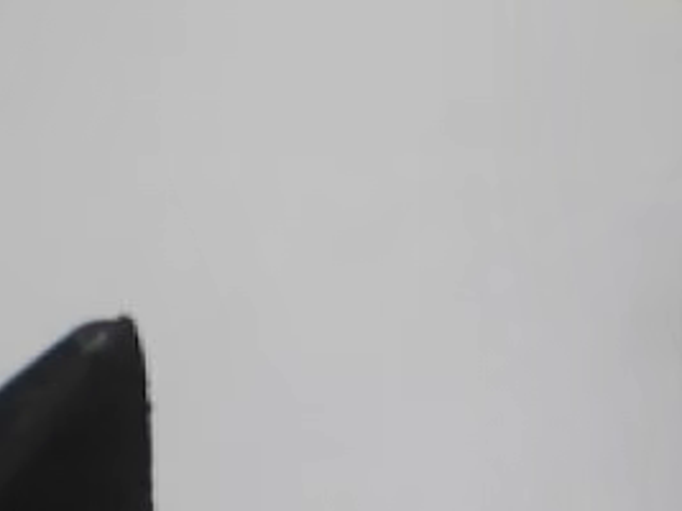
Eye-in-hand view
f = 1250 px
<question>Next: pixel column 443, row 287 or pixel column 98, row 83, which is closer to the camera?</question>
<answer>pixel column 443, row 287</answer>
<question>Depth estimate for pixel column 560, row 433, please. In inches, please.</question>
<answer>15.5</answer>
<question>If I'm looking through this camera, how far away is pixel column 284, row 185? In inches, please.</question>
<answer>18.3</answer>
<question>From this vantage point, how far off is pixel column 481, row 256? In inches, please.</question>
<answer>17.1</answer>
<question>Measured from the camera, is pixel column 491, row 366 farther than pixel column 98, row 346? Yes or no?</question>
<answer>yes</answer>
<question>dist pixel column 560, row 433 to pixel column 481, row 256? In inches, please.</question>
<answer>2.8</answer>
<question>Kindly provide the distance between pixel column 443, row 287 and pixel column 284, row 185. In inches, please.</question>
<answer>3.0</answer>
